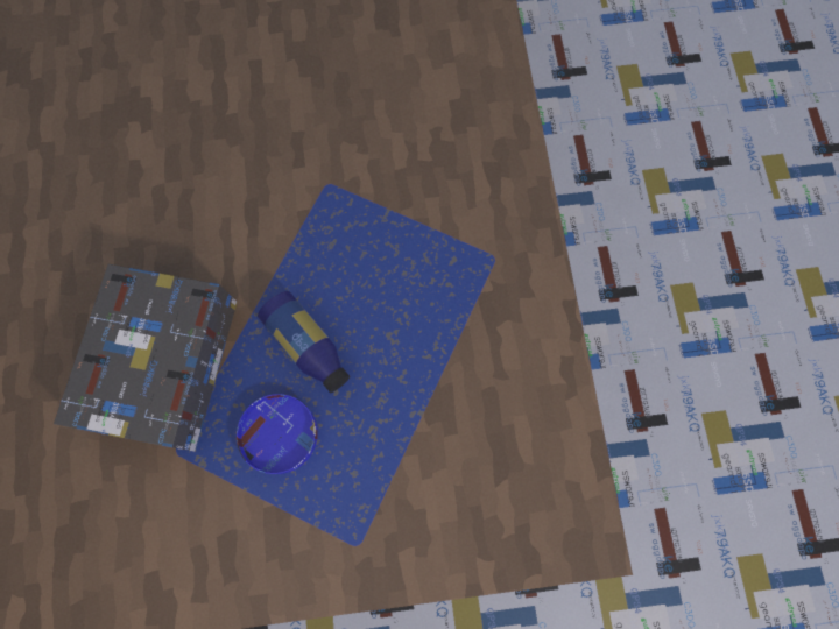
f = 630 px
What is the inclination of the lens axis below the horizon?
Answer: 75 deg.
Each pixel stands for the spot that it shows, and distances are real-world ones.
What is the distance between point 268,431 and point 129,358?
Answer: 7 inches.
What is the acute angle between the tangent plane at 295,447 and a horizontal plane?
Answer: 0 deg.
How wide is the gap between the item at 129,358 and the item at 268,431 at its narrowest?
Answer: 2 inches.
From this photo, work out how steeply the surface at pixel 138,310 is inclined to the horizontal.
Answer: 0 deg.
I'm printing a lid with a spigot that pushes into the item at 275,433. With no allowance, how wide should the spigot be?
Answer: 3 inches.
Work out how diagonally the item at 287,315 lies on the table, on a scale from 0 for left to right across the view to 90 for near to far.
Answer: 50 deg.
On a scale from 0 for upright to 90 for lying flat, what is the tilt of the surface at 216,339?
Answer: 0 deg.
